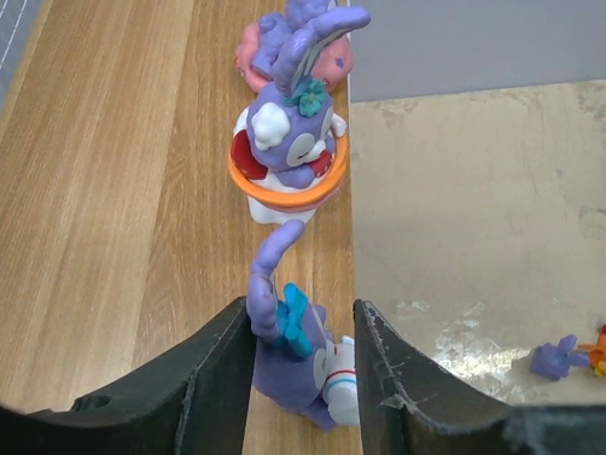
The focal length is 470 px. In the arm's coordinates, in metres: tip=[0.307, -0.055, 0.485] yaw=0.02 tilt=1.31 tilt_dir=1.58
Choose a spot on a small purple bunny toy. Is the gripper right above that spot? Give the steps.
Small purple bunny toy: at (304, 371)
Where the gripper would land: (304, 304)
Error right in the picture ≈ 0.001 m
Error up in the picture ≈ -0.019 m
Picture right, in the arm's axes = (cos(yaw), sin(yaw)) = (cos(0.02), sin(0.02)) = (1.000, 0.020)
Picture up, in the arm's axes = (-sin(yaw), cos(yaw)) = (-0.020, 1.000)
Move = error right * picture right + error up * picture up = 0.001 * (1.000, 0.020) + (-0.019) * (-0.020, 1.000) = (0.001, -0.019) m
New position = tip + move = (0.307, -0.055) + (0.001, -0.019) = (0.308, -0.074) m
Distance to move = sqrt(0.001^2 + (-0.019)^2) = 0.019 m
Lined up (within 0.02 m)? 0.019 < 0.02, so yes
